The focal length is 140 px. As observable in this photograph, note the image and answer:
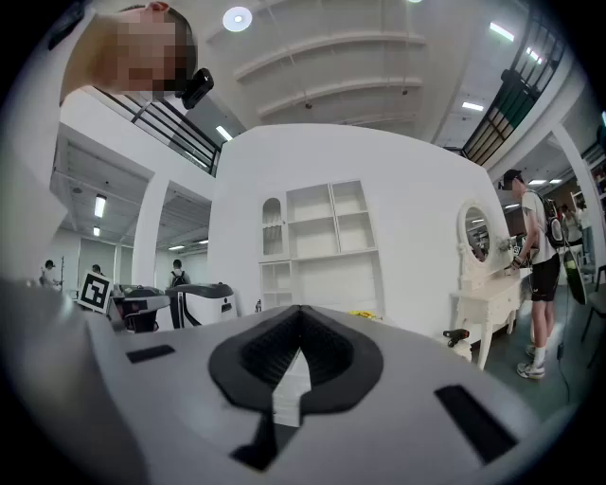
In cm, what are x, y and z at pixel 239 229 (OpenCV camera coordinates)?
(-81.1, -9.9, 171.5)

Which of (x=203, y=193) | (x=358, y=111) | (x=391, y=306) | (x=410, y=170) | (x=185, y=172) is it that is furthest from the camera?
(x=358, y=111)

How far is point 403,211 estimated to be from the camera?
3.933ft

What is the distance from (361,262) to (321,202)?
714 mm

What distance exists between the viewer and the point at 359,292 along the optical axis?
121.0 centimetres

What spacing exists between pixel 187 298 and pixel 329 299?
132.6cm

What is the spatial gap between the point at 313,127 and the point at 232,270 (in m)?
2.220

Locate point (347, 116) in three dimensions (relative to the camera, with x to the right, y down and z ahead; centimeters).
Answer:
(147.1, -406.1, 386.6)

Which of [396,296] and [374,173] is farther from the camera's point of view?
[374,173]

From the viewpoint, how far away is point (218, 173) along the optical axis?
2.151 metres

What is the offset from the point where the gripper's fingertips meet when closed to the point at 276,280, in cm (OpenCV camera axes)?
(-26.8, 40.0, 133.9)

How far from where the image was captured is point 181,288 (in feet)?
3.646

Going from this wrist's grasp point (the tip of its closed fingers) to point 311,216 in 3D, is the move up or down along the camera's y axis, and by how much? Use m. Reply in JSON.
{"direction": "up", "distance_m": 0.267}

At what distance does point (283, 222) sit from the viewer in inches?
47.83

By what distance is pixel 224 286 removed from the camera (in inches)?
52.29

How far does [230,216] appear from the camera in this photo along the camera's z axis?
1.816 meters

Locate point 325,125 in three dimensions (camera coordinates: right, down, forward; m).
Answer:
(0.306, -1.563, 1.686)

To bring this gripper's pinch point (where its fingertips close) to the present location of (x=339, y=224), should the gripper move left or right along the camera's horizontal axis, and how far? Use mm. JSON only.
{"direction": "right", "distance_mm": 354}

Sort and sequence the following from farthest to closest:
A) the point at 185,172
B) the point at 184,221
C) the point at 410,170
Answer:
the point at 184,221 > the point at 185,172 > the point at 410,170

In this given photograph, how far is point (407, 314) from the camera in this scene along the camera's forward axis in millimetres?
1026

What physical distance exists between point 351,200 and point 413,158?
921mm

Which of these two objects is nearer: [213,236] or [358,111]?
[213,236]

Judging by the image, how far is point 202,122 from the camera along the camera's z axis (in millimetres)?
3239

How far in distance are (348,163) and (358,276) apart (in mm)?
1200

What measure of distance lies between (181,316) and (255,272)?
88.5cm

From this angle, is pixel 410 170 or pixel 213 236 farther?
pixel 213 236

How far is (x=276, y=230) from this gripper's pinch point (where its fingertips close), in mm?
1142
